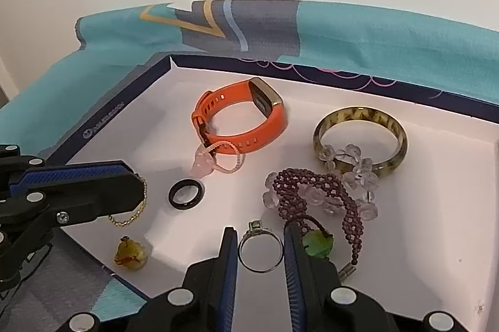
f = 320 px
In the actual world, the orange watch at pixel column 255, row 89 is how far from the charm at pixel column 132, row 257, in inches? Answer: The distance is about 5.7 in.
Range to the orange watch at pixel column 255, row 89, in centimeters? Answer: It's about 23.3 cm away.
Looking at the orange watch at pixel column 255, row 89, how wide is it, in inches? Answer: 2.4 in or so.
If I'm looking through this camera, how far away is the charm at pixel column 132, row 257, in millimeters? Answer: That's 158 mm.
